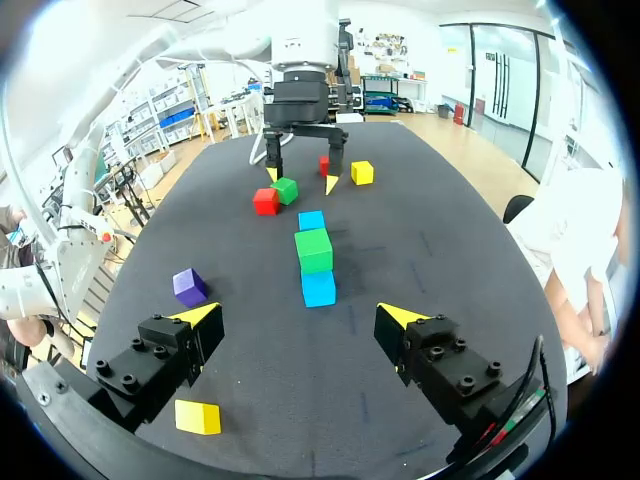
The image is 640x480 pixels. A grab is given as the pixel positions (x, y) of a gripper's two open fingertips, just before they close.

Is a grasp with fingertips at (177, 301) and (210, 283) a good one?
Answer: Yes

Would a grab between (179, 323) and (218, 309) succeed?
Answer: No

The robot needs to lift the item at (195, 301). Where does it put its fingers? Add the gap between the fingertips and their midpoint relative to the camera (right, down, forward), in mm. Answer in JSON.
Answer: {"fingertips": [[187, 310], [200, 274]], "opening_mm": 51, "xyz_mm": [-135, 71, 223]}

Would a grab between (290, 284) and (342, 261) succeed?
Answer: Yes

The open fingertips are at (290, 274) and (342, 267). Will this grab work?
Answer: Yes

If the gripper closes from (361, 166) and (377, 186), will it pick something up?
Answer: Yes

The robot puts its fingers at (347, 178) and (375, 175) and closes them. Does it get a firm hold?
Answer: Yes

